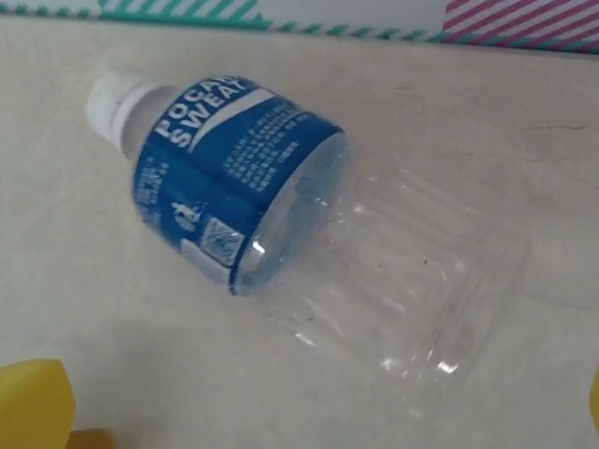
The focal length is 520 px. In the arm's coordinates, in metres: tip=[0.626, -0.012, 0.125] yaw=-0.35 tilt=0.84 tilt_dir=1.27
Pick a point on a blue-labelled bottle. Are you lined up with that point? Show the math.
Blue-labelled bottle: at (288, 219)
Where the gripper would land, going straight down: (345, 390)
Offset right in the image ≈ -0.016 m
Offset up in the image ≈ 0.053 m
Image right, in the arm's axes = (cos(yaw), sin(yaw)) = (cos(-0.35), sin(-0.35)) = (0.939, -0.343)
Image up, in the arm's axes = (-sin(yaw), cos(yaw)) = (0.343, 0.939)
Move = offset right × image right + offset up × image up = -0.016 × (0.939, -0.343) + 0.053 × (0.343, 0.939) = (0.003, 0.055) m
New position = tip + move = (0.626, -0.012) + (0.003, 0.055) = (0.629, 0.043) m
Length of the move = √(0.003² + 0.055²) = 0.055 m
Lined up (within 0.02 m)? 0.055 ≥ 0.02, so no
